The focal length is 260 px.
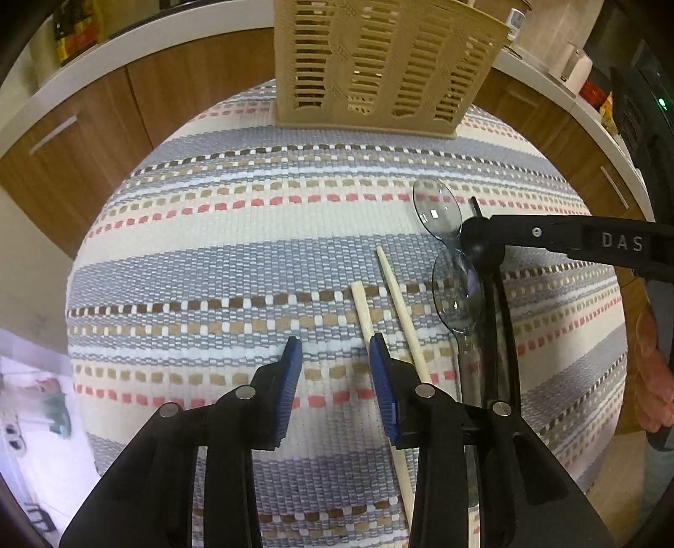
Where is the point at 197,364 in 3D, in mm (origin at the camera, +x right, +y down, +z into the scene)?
(-76, 47, 122)

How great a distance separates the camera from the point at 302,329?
0.137 meters

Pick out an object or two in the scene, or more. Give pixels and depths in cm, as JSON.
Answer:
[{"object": "striped cloth", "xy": [236, 261], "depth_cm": 14.7}, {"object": "beige slotted basket", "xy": [379, 63], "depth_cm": 14.5}]

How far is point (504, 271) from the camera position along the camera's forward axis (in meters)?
0.168

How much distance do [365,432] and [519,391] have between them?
108 mm

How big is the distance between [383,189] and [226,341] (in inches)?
5.79

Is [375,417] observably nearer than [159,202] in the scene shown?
Yes

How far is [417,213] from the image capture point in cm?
17.7

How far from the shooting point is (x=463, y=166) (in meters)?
0.209

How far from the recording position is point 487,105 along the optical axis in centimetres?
43.0

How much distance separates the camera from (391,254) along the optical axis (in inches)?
6.35

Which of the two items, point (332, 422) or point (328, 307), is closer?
point (332, 422)

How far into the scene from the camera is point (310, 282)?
14.8 cm

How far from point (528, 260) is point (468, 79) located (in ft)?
0.550

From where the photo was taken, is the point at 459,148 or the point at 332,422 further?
the point at 459,148

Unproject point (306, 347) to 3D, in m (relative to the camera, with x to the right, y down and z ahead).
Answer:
(-0.016, 0.036, 0.133)

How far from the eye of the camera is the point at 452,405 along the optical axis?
70 mm

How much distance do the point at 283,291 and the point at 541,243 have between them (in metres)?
0.154
